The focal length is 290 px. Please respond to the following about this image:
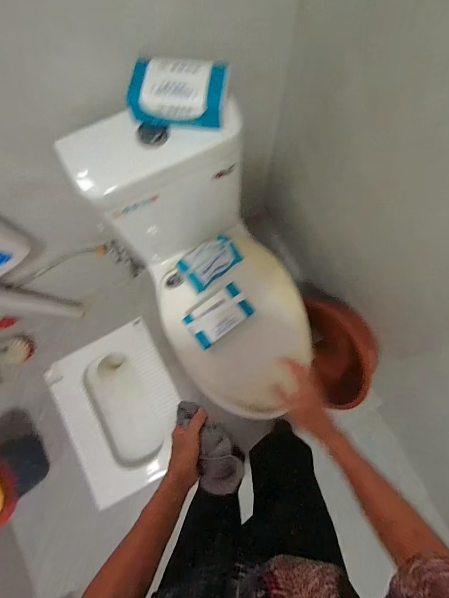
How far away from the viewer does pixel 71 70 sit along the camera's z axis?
73.5cm

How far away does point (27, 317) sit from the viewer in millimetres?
1046

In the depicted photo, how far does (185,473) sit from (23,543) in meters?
0.939

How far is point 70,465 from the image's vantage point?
109.2cm

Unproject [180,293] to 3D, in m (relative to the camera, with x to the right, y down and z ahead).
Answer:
(-0.114, -0.015, 0.755)

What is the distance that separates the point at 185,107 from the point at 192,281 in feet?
1.185

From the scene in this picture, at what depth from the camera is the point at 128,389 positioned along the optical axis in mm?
1162

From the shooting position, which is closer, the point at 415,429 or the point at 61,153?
the point at 61,153

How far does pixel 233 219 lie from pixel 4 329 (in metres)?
0.885

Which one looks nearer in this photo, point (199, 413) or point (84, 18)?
point (199, 413)

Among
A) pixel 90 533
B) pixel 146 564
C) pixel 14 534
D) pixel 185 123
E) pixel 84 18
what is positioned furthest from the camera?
pixel 90 533

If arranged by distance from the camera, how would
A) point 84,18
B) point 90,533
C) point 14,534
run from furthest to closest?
point 90,533 → point 14,534 → point 84,18

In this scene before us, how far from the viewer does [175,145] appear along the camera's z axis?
20.00 inches

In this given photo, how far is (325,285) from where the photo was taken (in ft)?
3.132

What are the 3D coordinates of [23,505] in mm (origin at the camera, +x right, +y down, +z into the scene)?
(-673, 689, 984)

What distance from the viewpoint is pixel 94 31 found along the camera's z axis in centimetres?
71.6

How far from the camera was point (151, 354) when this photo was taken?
3.858ft

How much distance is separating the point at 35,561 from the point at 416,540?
1186mm

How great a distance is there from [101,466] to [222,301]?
3.012 ft

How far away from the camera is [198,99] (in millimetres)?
447

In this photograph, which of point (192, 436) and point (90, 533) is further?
point (90, 533)

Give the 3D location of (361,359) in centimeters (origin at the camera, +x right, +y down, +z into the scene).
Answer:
(40.9, 17.9, 86.5)

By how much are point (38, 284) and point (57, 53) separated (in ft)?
2.211
